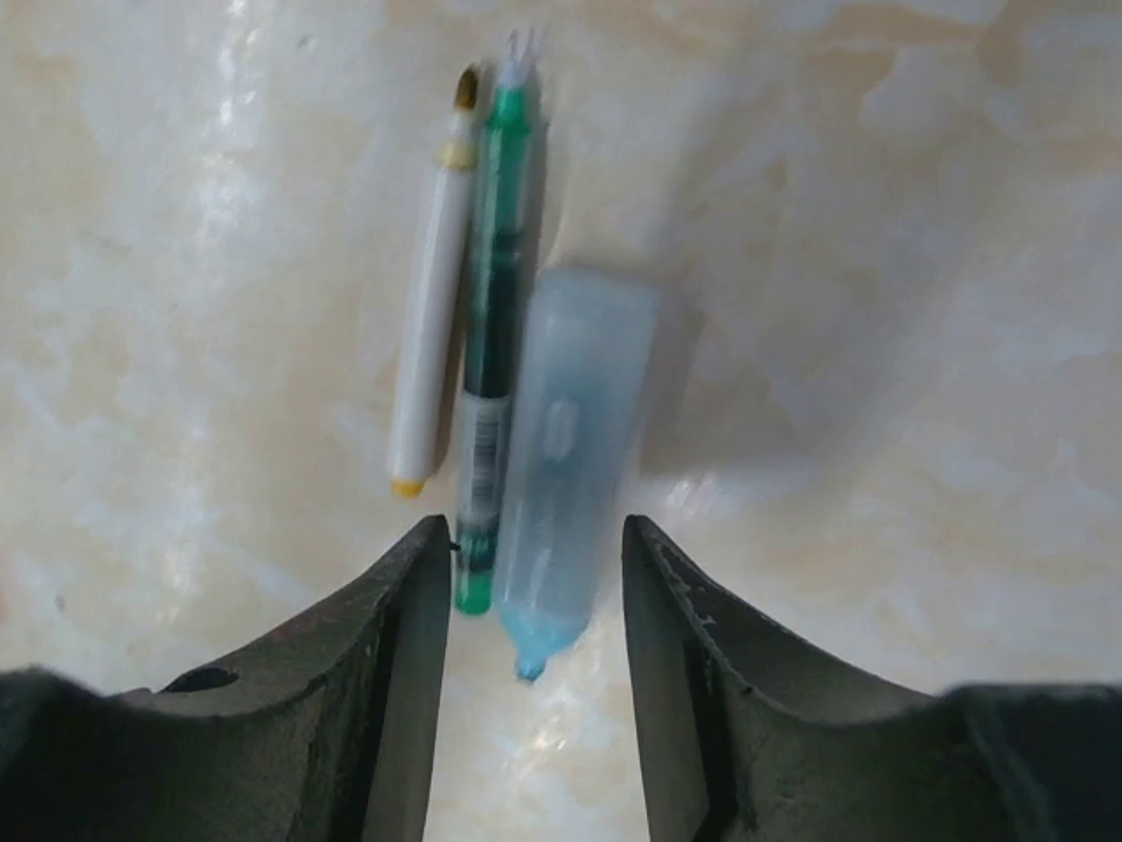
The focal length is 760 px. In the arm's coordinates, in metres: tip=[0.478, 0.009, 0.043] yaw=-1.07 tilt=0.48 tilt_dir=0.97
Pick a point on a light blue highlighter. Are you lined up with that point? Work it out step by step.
Light blue highlighter: pixel (568, 458)
Spot straight below the gripper: (551, 501)
Error right in the picture ≈ 0.003 m
Error up in the picture ≈ 0.010 m
Picture right, in the arm's axes = (cos(yaw), sin(yaw)) = (cos(-1.07), sin(-1.07)) = (0.480, -0.877)
Picture up, in the arm's axes = (-sin(yaw), cos(yaw)) = (0.877, 0.480)
Move = error right · picture right + error up · picture up = 0.003 · (0.480, -0.877) + 0.010 · (0.877, 0.480) = (0.010, 0.002) m
Goal = tip + move = (0.478, 0.009) + (0.010, 0.002) = (0.488, 0.011) m
Distance to move = √(0.010² + 0.002²) = 0.010 m
Lined up (within 0.02 m)? 0.010 < 0.02, so yes
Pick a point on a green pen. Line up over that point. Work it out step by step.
Green pen: pixel (489, 351)
Spot straight below the gripper: (551, 501)
Error right in the picture ≈ -0.013 m
Error up in the picture ≈ 0.032 m
Picture right, in the arm's axes = (cos(yaw), sin(yaw)) = (cos(-1.07), sin(-1.07)) = (0.480, -0.877)
Picture up, in the arm's axes = (-sin(yaw), cos(yaw)) = (0.877, 0.480)
Move = error right · picture right + error up · picture up = -0.013 · (0.480, -0.877) + 0.032 · (0.877, 0.480) = (0.022, 0.027) m
Goal = tip + move = (0.478, 0.009) + (0.022, 0.027) = (0.500, 0.036) m
Distance to move = √(0.022² + 0.027²) = 0.035 m
Lined up to begin with (within 0.02 m)? 0.035 ≥ 0.02, so no
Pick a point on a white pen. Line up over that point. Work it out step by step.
White pen: pixel (432, 299)
Spot straight below the gripper: (551, 501)
Error right in the picture ≈ -0.026 m
Error up in the picture ≈ 0.039 m
Picture right, in the arm's axes = (cos(yaw), sin(yaw)) = (cos(-1.07), sin(-1.07)) = (0.480, -0.877)
Picture up, in the arm's axes = (-sin(yaw), cos(yaw)) = (0.877, 0.480)
Move = error right · picture right + error up · picture up = -0.026 · (0.480, -0.877) + 0.039 · (0.877, 0.480) = (0.022, 0.042) m
Goal = tip + move = (0.478, 0.009) + (0.022, 0.042) = (0.500, 0.051) m
Distance to move = √(0.022² + 0.042²) = 0.047 m
Lined up to begin with (within 0.02 m)? 0.047 ≥ 0.02, so no
